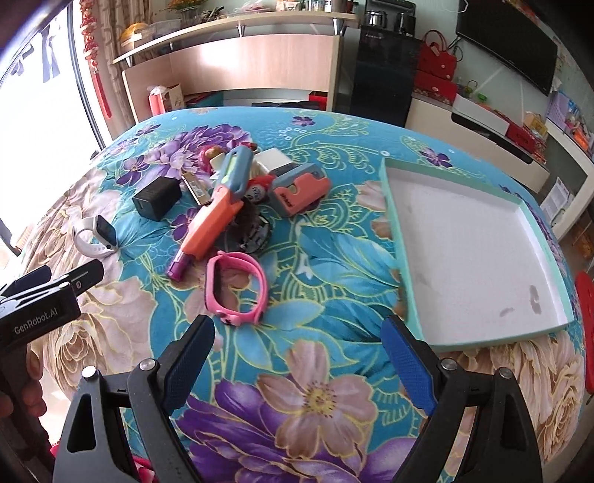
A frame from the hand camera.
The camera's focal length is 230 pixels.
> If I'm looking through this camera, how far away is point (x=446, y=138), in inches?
40.6 in.
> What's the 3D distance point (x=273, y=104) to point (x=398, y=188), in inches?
47.6 in.
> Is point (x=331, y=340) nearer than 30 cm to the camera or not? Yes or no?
Yes.
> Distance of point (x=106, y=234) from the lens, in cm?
18.2 cm.
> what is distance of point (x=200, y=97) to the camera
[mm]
1242 mm.
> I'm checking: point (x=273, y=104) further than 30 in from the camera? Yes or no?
Yes.
